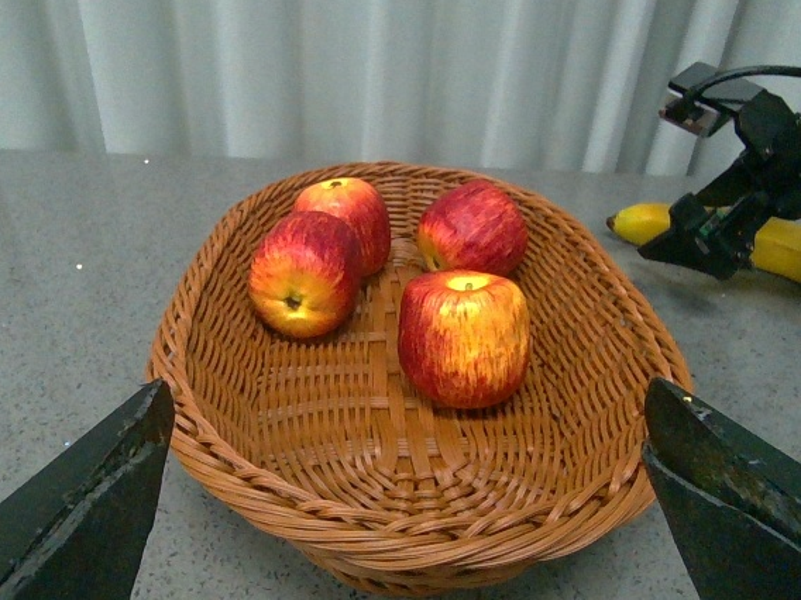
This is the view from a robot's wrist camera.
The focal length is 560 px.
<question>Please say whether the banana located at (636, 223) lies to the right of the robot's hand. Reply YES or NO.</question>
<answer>YES</answer>
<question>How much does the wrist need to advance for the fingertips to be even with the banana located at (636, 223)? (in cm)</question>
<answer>35.5 centimeters</answer>
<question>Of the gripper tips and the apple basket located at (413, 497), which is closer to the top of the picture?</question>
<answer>the gripper tips</answer>
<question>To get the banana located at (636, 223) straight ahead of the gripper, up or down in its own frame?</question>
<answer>down</answer>
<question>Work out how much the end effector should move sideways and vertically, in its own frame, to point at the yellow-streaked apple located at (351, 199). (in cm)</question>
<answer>left by 0.7 centimeters, down by 7.6 centimeters</answer>
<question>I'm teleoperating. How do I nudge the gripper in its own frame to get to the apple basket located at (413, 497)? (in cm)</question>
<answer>right by 2.0 centimeters, down by 14.0 centimeters, forward by 8.6 centimeters</answer>
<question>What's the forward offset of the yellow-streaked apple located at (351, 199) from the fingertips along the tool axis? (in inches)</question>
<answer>10.5 inches</answer>
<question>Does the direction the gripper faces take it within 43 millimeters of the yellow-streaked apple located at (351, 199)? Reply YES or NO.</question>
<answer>NO</answer>
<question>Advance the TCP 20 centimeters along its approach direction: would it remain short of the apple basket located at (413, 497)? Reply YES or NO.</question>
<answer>NO</answer>
